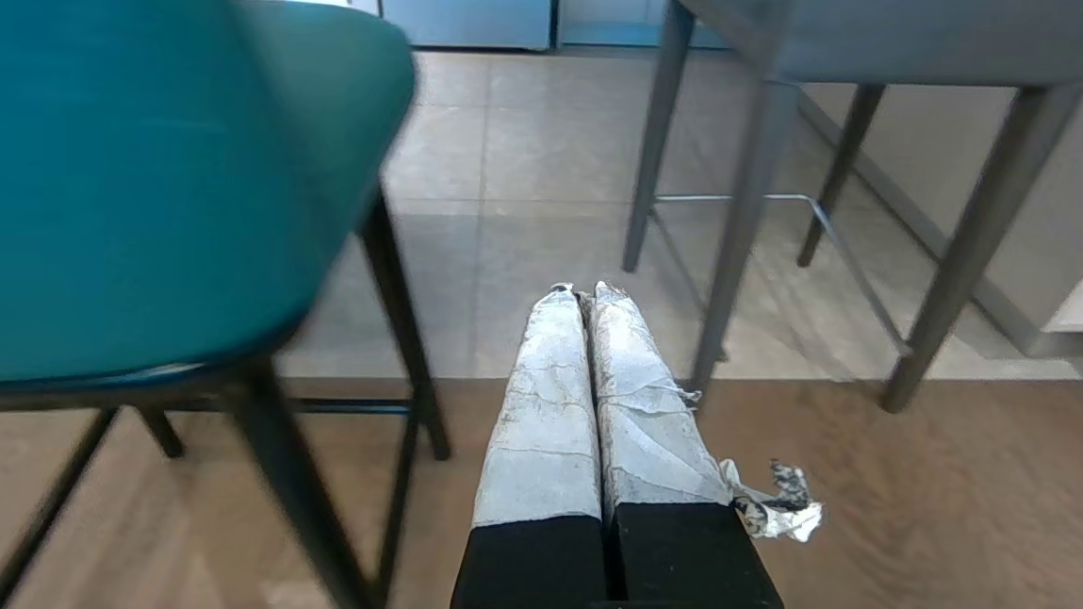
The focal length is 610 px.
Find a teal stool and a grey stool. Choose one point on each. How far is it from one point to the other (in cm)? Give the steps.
Teal stool: at (159, 127), depth ≈ 23.2 cm
Grey stool: at (1030, 42), depth ≈ 67.0 cm
Offset across the image ≈ 74.1 cm
Depth offset = 67.0 − 23.2 = 43.8 cm
Straight-line distance = √(offset across the image² + depth offset²) = √(74.1² + 43.8²) = 86.1 cm
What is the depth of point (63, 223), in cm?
25.1
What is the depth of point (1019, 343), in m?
1.200
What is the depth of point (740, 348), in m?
1.187
